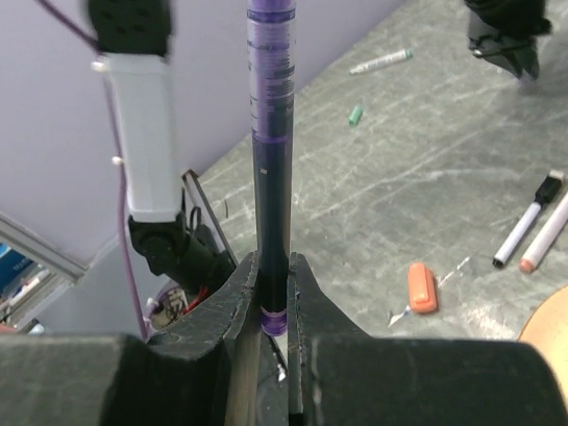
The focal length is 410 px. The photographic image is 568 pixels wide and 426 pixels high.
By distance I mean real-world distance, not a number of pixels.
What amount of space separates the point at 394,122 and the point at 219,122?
14.08 inches

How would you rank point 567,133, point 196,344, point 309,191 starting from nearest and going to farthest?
point 196,344 < point 567,133 < point 309,191

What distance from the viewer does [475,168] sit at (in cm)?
45.1

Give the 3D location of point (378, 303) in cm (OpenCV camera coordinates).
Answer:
(9.6, 9.2, 41.5)

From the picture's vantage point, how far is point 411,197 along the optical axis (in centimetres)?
47.6

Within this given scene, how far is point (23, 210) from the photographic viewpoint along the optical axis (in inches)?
28.53

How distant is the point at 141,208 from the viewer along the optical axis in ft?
1.52

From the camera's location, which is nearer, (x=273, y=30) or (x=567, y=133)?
(x=273, y=30)

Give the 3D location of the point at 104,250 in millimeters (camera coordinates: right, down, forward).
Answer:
(-356, 74, 815)

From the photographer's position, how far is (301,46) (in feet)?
2.55

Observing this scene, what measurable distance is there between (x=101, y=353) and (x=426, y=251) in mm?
421

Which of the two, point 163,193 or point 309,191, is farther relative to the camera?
point 309,191

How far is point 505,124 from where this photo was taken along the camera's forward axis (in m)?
0.46

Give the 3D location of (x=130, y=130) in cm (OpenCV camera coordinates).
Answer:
(-14.9, -8.0, 40.0)

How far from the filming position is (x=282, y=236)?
11.2cm

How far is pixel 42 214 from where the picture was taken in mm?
741

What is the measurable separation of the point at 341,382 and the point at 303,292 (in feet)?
0.23

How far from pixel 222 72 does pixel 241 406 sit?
2.445 feet

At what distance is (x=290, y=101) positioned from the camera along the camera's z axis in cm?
9.0

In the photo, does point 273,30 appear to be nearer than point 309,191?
Yes

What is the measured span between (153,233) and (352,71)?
0.46m

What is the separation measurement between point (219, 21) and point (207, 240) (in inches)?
14.94

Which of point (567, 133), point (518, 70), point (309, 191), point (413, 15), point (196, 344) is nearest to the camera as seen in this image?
point (196, 344)
